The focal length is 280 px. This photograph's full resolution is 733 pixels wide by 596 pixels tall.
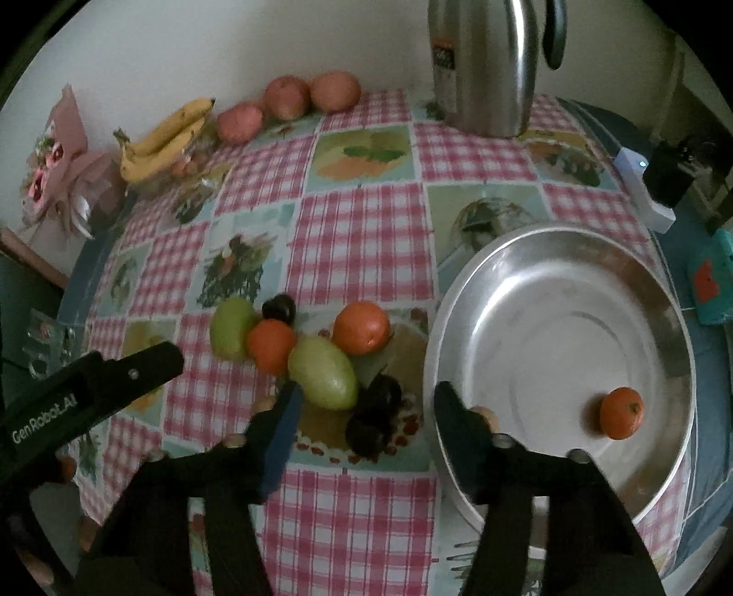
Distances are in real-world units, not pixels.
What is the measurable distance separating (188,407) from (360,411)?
0.16 m

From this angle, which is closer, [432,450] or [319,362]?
[432,450]

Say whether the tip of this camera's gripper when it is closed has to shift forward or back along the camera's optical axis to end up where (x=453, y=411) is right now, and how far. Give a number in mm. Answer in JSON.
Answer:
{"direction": "back", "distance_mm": 34}

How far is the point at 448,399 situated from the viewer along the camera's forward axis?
0.10 m

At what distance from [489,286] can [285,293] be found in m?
0.15

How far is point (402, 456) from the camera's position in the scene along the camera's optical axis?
166mm

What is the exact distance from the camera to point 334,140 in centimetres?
29.8

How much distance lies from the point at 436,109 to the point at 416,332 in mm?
314

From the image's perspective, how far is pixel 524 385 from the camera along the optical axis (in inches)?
6.47

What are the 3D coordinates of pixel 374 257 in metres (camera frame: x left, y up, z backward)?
(-0.008, 0.046, -0.223)

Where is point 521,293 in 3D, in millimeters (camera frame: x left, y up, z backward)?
(-115, 16, -185)

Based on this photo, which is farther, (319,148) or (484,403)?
(319,148)

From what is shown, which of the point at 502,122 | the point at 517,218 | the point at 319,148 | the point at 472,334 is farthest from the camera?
the point at 319,148

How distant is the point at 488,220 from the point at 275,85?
1.205 feet

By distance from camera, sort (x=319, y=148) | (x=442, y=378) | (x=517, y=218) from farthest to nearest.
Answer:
(x=319, y=148) > (x=517, y=218) > (x=442, y=378)

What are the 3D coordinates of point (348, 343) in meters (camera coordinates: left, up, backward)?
(0.010, -0.017, -0.175)

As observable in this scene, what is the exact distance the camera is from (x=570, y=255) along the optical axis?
0.571ft

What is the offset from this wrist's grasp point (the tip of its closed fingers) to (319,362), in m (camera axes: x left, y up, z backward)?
(0.028, 0.009, -0.033)

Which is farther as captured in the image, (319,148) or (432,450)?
(319,148)

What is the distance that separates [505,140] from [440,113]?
0.320ft

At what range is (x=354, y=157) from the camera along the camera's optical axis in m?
0.28

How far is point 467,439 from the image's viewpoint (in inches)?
3.16

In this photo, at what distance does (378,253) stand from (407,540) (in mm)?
215

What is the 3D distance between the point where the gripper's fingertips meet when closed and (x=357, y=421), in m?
0.04

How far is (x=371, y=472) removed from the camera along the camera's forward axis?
6.50 inches

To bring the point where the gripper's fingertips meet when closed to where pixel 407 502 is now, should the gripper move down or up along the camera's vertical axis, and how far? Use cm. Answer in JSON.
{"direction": "down", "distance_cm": 8.5}

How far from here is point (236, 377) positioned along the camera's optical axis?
0.688 ft
